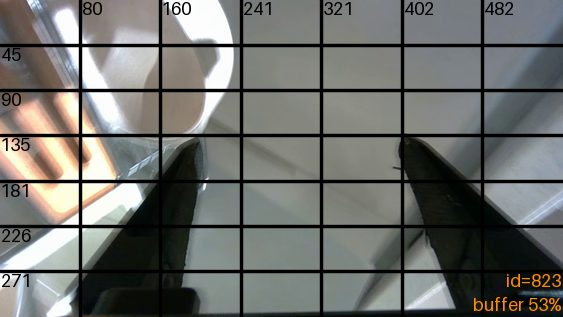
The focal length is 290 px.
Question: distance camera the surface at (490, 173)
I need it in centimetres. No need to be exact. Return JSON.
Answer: {"result_cm": 22}

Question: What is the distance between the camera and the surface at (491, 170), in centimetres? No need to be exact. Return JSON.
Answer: {"result_cm": 22}

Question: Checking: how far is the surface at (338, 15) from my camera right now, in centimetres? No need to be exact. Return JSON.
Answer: {"result_cm": 23}

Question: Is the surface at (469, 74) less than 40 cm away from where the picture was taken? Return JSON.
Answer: {"result": true}

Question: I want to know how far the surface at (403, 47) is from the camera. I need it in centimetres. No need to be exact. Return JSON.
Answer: {"result_cm": 22}

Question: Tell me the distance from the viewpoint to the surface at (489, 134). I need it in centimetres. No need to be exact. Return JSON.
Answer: {"result_cm": 22}

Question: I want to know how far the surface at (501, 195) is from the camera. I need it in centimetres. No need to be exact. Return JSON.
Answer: {"result_cm": 23}

